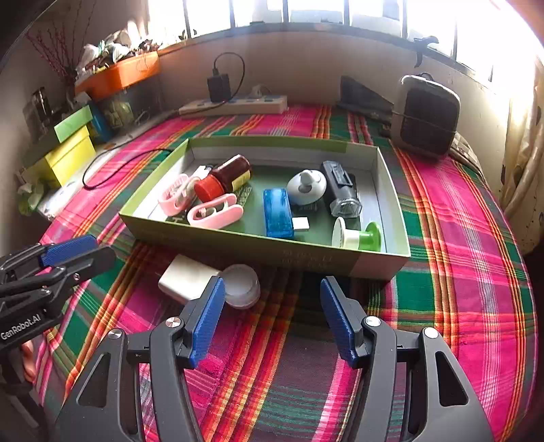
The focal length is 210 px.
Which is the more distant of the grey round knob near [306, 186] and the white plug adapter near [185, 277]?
The grey round knob is further away.
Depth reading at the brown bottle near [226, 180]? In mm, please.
189 mm from the camera.
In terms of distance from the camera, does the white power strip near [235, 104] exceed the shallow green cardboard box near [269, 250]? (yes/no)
yes
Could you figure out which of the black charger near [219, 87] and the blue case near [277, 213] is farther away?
The black charger.
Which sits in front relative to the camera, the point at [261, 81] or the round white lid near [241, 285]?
the round white lid near [241, 285]
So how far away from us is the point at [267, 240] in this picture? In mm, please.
Its depth is about 131 mm.
